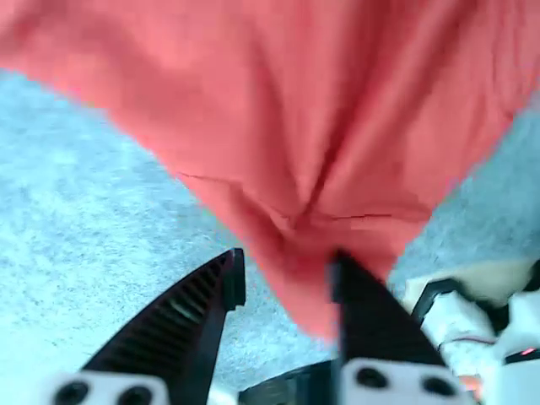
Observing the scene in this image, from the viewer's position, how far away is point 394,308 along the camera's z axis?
0.320 ft

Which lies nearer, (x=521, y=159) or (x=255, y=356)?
(x=521, y=159)

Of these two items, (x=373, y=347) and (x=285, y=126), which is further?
(x=285, y=126)

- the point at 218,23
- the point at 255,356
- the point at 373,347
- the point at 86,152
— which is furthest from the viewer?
the point at 255,356

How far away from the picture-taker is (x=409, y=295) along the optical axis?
21.0 centimetres

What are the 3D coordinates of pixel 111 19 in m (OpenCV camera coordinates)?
(-0.056, -0.067, 0.145)

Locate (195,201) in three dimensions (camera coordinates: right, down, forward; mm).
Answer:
(-32, 2, 188)

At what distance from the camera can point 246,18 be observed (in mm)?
141

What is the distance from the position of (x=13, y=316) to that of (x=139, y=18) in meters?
0.211

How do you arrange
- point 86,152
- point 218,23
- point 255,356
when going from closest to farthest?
point 218,23
point 86,152
point 255,356

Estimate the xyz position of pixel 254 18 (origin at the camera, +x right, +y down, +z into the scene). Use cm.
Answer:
(-0.2, -6.5, 14.1)

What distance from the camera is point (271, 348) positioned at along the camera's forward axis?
0.253 m

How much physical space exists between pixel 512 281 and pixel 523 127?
84mm

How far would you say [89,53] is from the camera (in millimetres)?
151

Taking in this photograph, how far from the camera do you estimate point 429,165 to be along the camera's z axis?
170 mm

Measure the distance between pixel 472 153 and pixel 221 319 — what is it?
126 mm

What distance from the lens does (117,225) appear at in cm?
20.1

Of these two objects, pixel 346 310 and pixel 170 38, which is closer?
pixel 346 310

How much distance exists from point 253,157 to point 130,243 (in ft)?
0.288

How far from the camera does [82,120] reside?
0.168 metres

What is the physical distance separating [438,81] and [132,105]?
12.4cm

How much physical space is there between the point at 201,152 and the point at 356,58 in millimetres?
75

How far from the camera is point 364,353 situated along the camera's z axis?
0.083 metres
